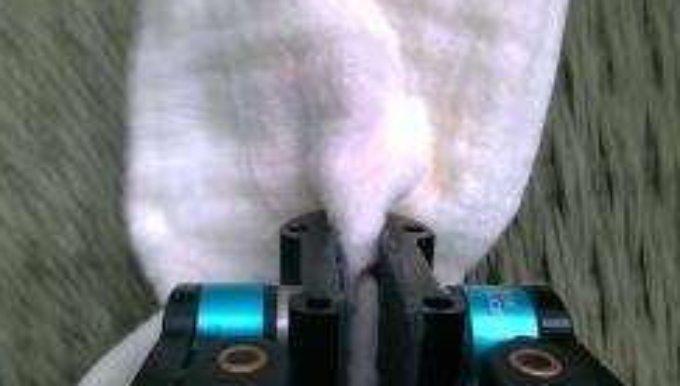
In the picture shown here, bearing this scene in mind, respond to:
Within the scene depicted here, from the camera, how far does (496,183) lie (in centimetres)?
10.1

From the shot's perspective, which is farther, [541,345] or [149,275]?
[149,275]

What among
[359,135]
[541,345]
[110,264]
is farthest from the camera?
[110,264]

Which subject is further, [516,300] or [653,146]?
[653,146]

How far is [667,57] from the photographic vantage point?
5.10 inches

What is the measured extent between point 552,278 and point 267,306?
69mm

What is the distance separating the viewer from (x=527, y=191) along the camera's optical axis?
121mm

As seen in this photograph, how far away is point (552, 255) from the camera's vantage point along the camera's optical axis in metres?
0.124

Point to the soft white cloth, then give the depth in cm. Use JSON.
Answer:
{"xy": [356, 54], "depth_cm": 9.7}

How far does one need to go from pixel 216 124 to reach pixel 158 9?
0.95 inches

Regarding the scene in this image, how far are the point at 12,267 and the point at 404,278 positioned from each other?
80 mm

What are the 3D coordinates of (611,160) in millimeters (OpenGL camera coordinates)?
(54, 6, -127)

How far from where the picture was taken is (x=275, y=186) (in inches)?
3.89

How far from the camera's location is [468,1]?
0.334ft

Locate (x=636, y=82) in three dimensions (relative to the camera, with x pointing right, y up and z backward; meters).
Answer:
(0.059, 0.022, -0.129)

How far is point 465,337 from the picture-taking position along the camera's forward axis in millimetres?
77

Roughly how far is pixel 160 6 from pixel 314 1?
0.028 m

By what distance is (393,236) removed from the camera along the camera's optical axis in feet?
0.303
